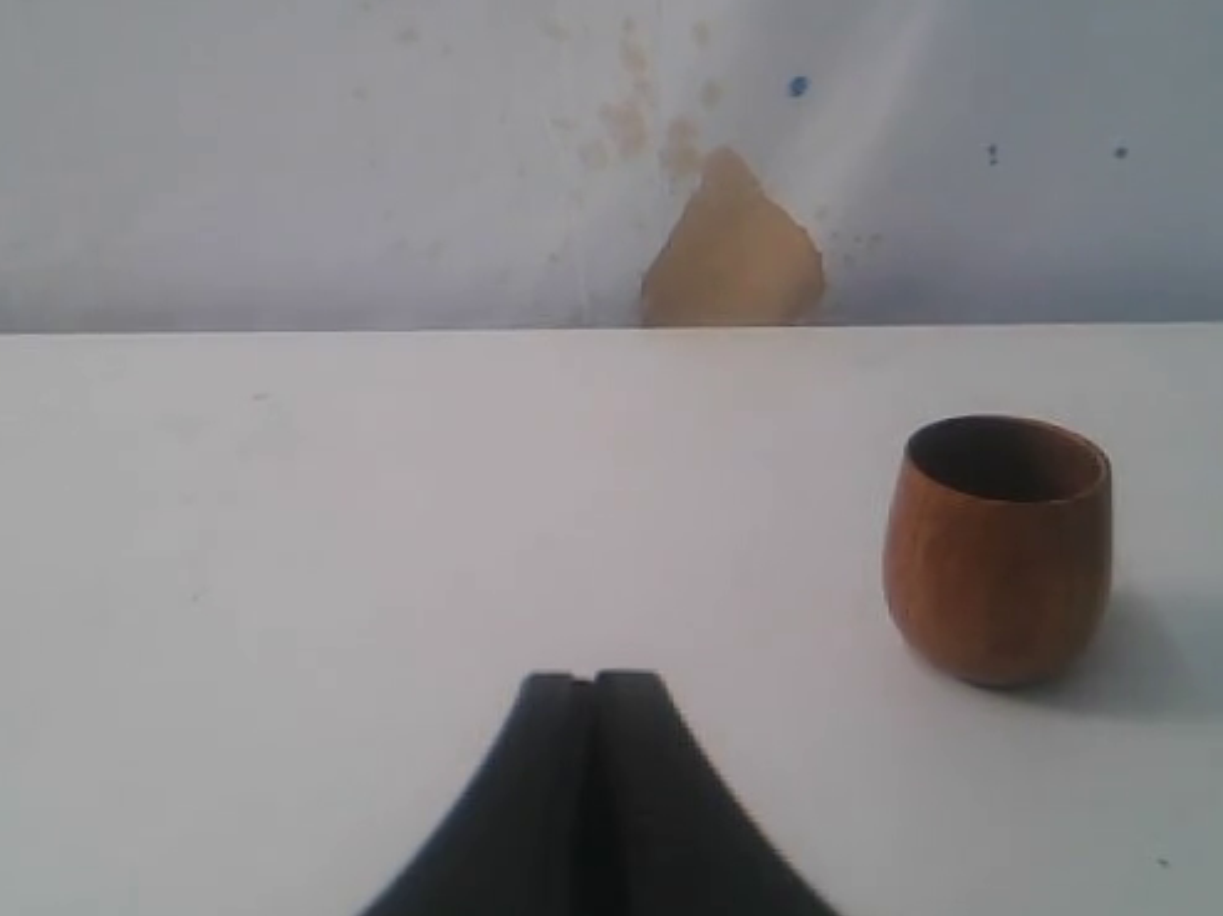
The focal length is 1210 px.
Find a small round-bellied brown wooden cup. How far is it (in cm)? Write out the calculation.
Position in the image: (1001, 521)
Opposite edges: (997, 417), (997, 684)
Span in the image = 684 - 417 = 267 px
Physical span: about 9.1 cm
Depth = focal length * physical span / span in the image = 1210 * 9.1 / 267 = 41.2 cm
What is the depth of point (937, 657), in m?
0.414
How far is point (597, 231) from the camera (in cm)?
69.7
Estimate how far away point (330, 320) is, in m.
0.751
